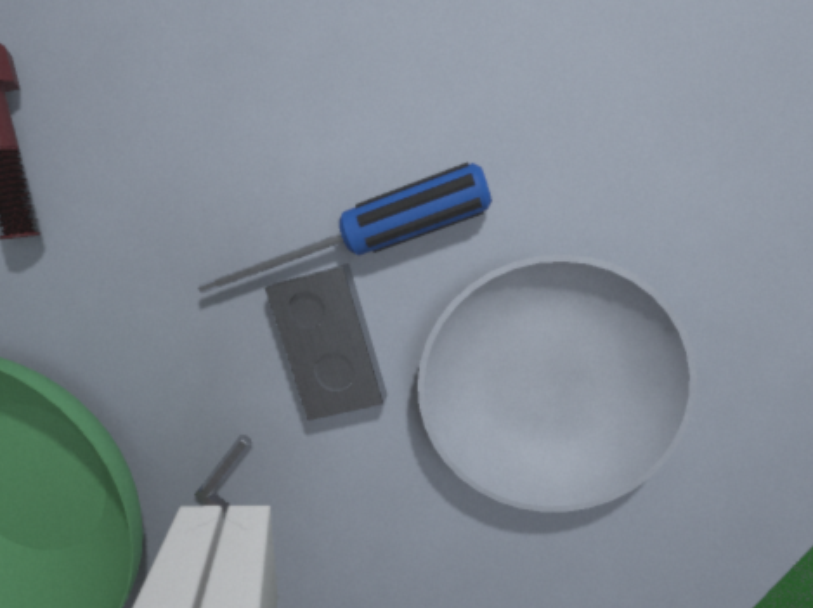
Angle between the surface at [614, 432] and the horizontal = 33°
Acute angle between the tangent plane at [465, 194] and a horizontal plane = 8°
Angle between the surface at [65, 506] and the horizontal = 0°
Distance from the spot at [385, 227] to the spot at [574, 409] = 130 mm
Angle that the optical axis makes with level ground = 78°
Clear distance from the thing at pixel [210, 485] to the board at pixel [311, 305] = 40 mm
